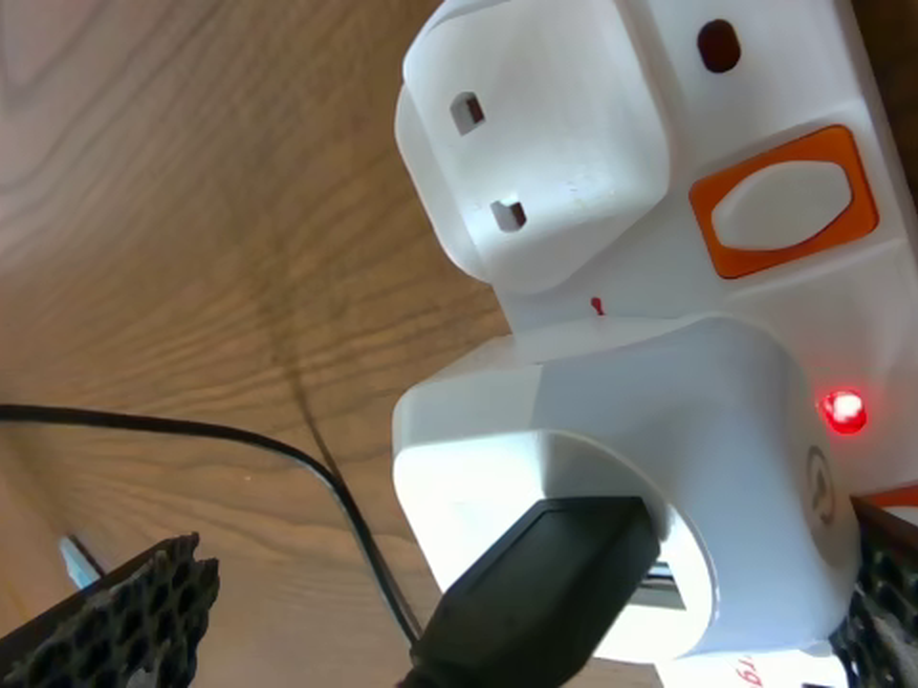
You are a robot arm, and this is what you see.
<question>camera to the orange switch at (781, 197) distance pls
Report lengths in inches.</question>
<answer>3.3 inches</answer>
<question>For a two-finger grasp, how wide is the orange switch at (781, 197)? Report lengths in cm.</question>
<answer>1.5 centimeters</answer>
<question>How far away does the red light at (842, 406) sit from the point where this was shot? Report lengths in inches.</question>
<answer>3.5 inches</answer>
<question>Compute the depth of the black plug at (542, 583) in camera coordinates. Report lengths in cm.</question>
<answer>6.3 centimeters</answer>
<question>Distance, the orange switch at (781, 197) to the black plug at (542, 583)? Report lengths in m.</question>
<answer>0.060 meters</answer>
